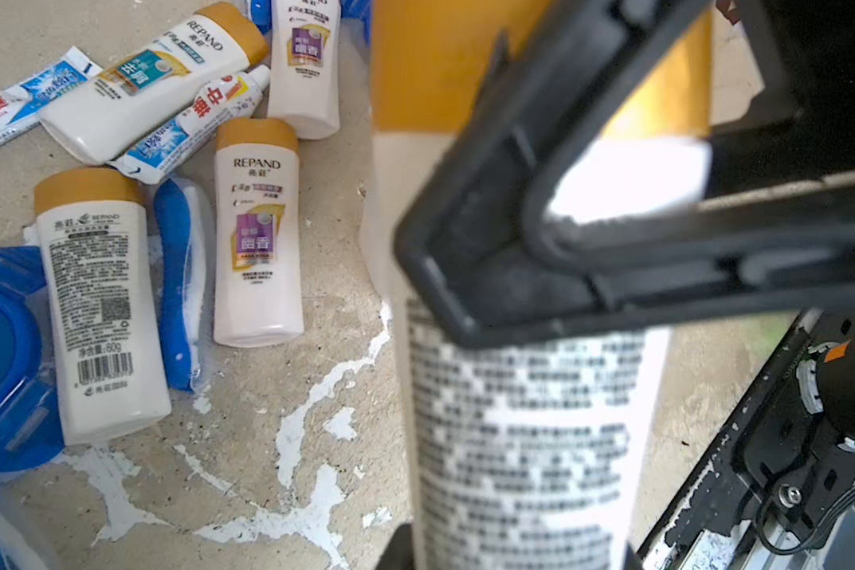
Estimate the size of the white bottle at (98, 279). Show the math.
Actual size ≈ 12.0 cm
Opposite edges: (84, 168), (118, 435)
Size in pixels = √((118 − 84)² + (435 − 168)²) = 269 px
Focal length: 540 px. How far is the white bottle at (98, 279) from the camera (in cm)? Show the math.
Distance = focal length × actual size ÷ size in pixels = 540 × 12.0 ÷ 269 = 24.1 cm
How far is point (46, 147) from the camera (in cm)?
27.8
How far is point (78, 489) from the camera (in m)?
0.228
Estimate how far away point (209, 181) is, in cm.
30.0
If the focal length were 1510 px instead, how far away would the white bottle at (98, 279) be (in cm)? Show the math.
Distance = focal length × actual size ÷ size in pixels = 1510 × 12.0 ÷ 269 = 67.4 cm
